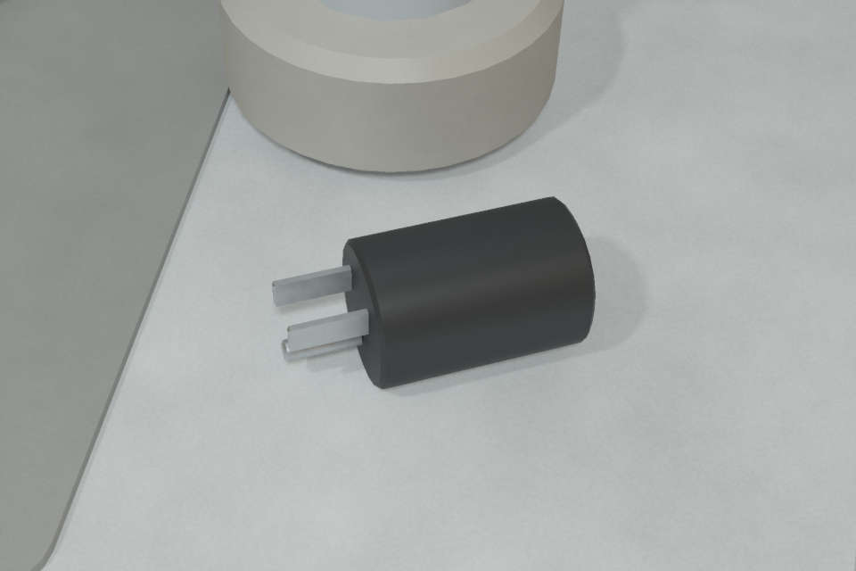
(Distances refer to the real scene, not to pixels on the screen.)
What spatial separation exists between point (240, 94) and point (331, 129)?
1.20 inches

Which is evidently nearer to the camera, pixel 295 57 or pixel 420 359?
pixel 420 359

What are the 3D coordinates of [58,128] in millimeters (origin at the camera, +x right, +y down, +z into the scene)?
(-92, -39, 349)

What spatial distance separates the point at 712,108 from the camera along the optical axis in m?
0.36

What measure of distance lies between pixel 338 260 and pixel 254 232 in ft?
0.07

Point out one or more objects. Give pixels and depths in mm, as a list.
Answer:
- plug (451, 293): 280 mm

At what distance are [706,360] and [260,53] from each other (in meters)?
0.12

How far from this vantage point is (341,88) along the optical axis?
1.047 feet

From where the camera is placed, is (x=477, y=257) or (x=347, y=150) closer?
(x=477, y=257)

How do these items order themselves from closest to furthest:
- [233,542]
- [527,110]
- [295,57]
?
[233,542] < [295,57] < [527,110]

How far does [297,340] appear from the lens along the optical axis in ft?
0.92

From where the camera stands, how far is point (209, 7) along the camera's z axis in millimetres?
385

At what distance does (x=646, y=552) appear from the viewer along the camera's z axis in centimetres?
27.3

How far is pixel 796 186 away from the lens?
1.135 feet

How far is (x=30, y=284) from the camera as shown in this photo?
0.31m

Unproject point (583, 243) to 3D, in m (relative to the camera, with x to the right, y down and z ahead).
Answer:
(0.032, -0.009, 0.288)

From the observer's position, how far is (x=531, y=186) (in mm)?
343

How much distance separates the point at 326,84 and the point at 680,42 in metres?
0.12
